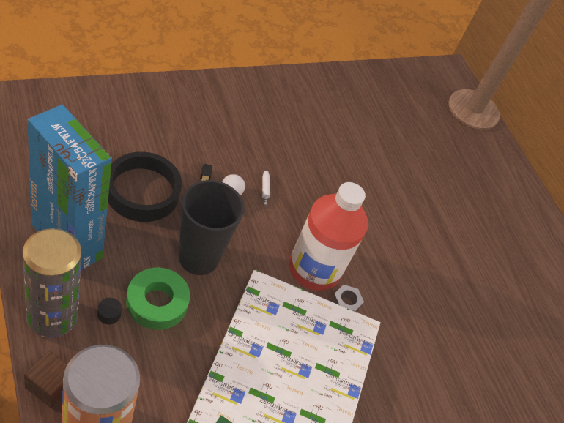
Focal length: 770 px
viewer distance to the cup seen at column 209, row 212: 88.8 centimeters
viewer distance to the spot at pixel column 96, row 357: 68.2 centimeters
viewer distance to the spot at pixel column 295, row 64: 116.6 centimeters
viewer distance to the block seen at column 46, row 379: 74.9 centimeters
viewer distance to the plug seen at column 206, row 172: 98.5 centimeters
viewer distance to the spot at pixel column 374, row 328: 88.9 centimeters
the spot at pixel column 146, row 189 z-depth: 95.9 centimeters
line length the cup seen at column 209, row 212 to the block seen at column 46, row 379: 25.9 centimeters
